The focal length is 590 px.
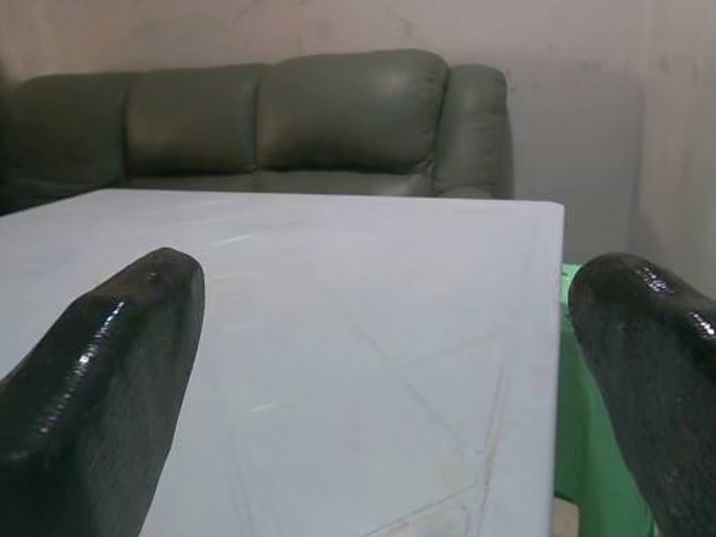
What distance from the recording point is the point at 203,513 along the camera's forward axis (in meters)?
0.24

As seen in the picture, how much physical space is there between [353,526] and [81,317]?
19.2cm

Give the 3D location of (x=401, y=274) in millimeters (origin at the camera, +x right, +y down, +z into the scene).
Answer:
(38, 5, 521)

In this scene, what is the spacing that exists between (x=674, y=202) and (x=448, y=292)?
759 millimetres

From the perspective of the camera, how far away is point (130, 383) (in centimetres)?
6.9

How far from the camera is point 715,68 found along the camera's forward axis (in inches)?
33.77

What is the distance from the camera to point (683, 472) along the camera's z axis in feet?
0.24

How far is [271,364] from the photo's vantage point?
36.6 cm

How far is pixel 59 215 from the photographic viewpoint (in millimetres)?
834

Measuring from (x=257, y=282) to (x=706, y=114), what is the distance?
30.07 inches

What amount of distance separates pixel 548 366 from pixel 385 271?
0.684 feet

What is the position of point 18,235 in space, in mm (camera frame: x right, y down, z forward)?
(-460, -45, 774)

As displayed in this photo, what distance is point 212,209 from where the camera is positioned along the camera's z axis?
0.82m

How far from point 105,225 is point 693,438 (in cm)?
80.7

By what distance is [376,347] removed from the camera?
1.263 ft

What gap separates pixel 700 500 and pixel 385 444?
22.3 cm

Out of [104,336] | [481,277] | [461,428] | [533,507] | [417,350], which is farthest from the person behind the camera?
[481,277]

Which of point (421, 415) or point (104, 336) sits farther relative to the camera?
point (421, 415)

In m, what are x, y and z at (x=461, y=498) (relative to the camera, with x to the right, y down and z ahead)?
(0.043, 0.096, 0.247)

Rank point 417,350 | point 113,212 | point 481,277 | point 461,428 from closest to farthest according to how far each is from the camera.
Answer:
point 461,428 < point 417,350 < point 481,277 < point 113,212

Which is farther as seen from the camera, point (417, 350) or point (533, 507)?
point (417, 350)

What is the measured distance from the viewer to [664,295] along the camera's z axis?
8.1 cm

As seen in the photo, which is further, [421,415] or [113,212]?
[113,212]
